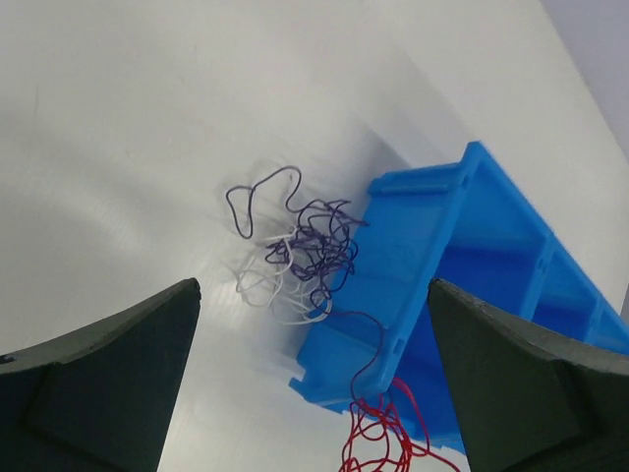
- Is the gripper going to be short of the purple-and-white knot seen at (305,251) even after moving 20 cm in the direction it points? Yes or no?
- No.
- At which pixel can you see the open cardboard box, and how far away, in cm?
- The camera can't see the open cardboard box from here.
